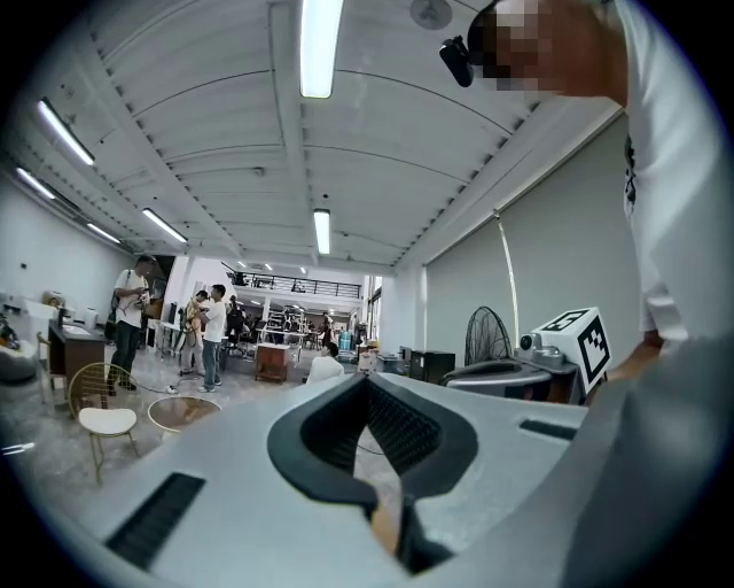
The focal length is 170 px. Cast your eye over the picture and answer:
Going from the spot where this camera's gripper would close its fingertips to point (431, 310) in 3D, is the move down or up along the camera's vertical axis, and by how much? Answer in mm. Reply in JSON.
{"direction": "down", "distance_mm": 337}

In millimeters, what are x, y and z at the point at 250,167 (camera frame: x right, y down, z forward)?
(-1279, -1369, 1493)

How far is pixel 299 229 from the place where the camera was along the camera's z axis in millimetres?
2862

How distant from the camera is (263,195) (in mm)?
1989

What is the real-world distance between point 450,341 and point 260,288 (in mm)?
5512

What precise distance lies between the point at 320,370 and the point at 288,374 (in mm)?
1734

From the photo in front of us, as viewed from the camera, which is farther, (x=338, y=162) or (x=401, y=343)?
(x=401, y=343)

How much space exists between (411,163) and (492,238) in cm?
122.7

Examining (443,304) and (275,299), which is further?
(275,299)

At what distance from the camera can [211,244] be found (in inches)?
129.95

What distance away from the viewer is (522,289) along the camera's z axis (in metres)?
1.263

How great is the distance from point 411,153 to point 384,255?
241.9cm

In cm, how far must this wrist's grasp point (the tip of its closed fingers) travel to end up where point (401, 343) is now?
357.0

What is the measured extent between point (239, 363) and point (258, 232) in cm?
295.4

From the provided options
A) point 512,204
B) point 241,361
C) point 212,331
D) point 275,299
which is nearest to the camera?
point 512,204

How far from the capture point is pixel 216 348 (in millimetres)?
2167

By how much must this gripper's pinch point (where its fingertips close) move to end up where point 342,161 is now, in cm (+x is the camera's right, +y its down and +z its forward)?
(-23.1, -137.2, 143.4)

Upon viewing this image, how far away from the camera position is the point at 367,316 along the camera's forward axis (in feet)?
16.956

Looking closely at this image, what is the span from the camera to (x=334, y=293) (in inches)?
210.54

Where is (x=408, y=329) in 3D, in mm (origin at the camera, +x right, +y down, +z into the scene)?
(868, 792, 3205)

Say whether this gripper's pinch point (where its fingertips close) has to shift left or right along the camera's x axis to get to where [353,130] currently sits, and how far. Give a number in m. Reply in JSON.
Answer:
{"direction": "left", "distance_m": 0.096}

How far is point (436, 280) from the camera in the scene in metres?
2.812

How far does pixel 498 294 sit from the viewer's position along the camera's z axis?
61.09 inches

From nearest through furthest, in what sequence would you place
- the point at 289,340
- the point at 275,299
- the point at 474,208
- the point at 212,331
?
the point at 474,208 → the point at 212,331 → the point at 289,340 → the point at 275,299

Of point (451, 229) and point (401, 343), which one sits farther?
point (401, 343)

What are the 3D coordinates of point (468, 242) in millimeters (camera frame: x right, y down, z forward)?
(1413, -611, 2074)

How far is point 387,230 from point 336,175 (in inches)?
51.63
